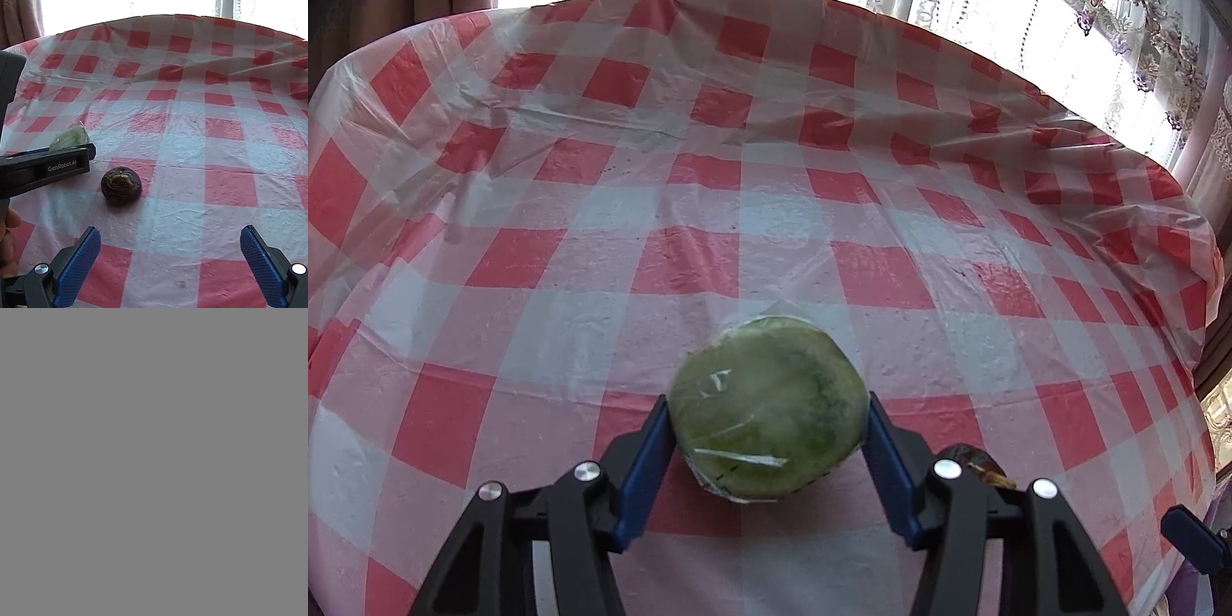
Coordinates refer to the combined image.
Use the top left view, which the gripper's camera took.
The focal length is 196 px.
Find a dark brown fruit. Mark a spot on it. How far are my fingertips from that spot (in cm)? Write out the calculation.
Where the fingertips would meet: pixel (172, 231), depth ≈ 12.9 cm
Dark brown fruit: pixel (121, 186), depth ≈ 17.7 cm
Forward = object depth - fingertip depth = 17.7 - 12.9 = 4.8 cm
Right of the fingertips ≈ -4.7 cm
Down from the fingertips ≈ -2.8 cm
Total distance = √(forward² + right² + down²) = √(4.8² + (-4.7)² + (-2.8)²) = 7.3 cm
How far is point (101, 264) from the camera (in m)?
0.14
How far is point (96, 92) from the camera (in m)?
0.39
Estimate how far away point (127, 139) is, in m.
0.26
